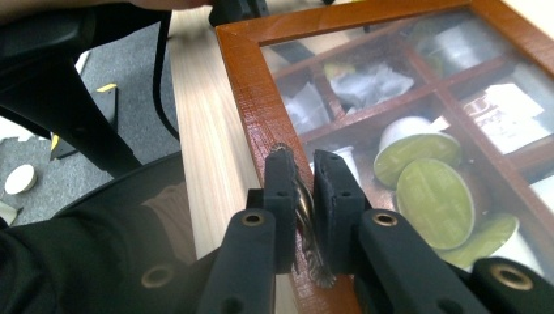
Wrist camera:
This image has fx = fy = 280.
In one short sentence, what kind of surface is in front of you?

It is a light wood-grain tabletop above a grey carpeted floor.

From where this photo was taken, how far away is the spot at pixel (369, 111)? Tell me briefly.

Its depth is about 183 mm.

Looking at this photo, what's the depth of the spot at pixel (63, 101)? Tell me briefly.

Around 353 mm.

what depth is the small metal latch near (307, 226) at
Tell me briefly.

That's 108 mm.

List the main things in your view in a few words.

Wooden box, clear lid, metal clasp, green-topped capsules, table, gripper fingers

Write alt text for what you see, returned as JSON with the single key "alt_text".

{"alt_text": "Dark gripper fingers at the metal clasp of a brown wooden box with a clear lid, with green-topped capsules inside"}

